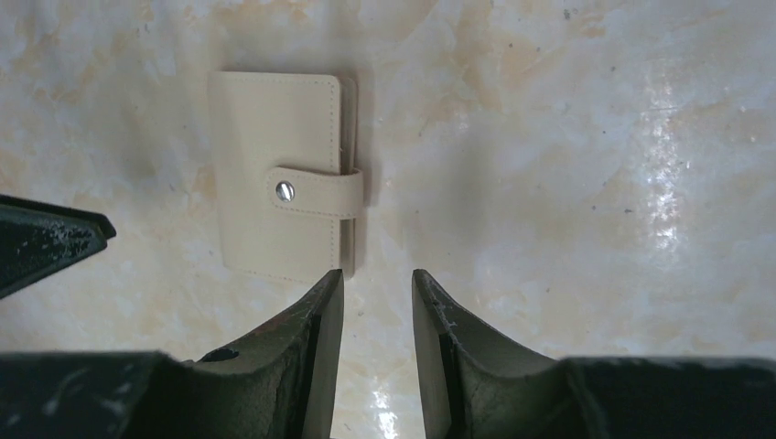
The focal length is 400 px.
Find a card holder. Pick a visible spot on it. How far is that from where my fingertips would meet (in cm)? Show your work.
Where the fingertips would meet: pixel (377, 277), depth ≈ 14.9 cm
Card holder: pixel (289, 183), depth ≈ 18.6 cm
Forward = object depth − fingertip depth = 18.6 − 14.9 = 3.7 cm
Right of the fingertips ≈ -4.3 cm
Down from the fingertips ≈ -3.9 cm
Straight-line distance = √(forward² + right² + down²) = √(3.7² + (-4.3)² + (-3.9)²) = 6.9 cm
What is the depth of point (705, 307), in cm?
16.2
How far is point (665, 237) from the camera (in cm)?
15.9
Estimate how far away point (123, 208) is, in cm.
26.0
